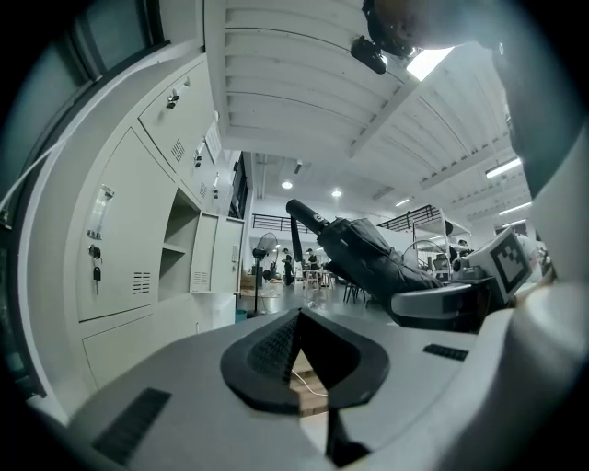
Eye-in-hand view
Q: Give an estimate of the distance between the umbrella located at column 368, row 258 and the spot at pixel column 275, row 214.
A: 6.29 meters.
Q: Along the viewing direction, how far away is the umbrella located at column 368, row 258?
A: 0.16 meters.
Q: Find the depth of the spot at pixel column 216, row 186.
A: 0.81 meters.
